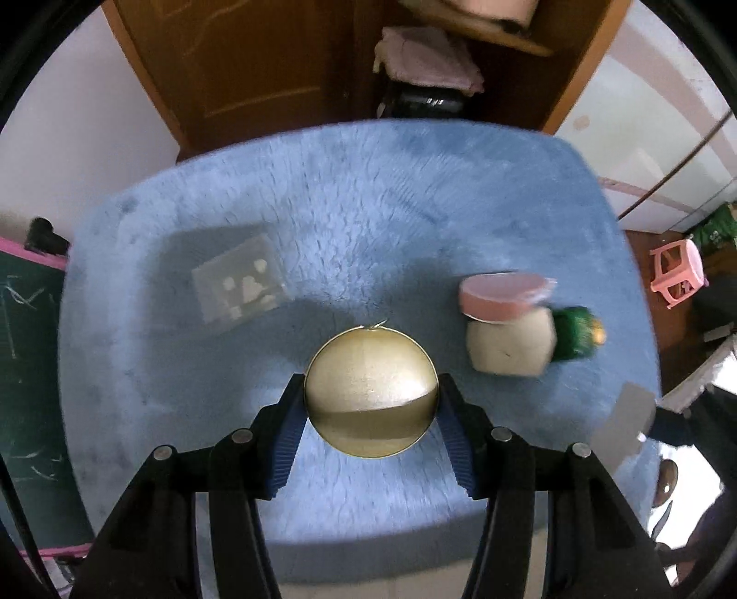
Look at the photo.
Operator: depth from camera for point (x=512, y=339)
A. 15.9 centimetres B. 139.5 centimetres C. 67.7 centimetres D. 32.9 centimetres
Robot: A
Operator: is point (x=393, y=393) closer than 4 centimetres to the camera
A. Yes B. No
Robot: B
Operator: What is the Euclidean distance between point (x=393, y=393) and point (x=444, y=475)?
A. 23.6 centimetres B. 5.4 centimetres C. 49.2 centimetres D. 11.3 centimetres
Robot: D
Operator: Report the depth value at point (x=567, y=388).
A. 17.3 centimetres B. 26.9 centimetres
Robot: A
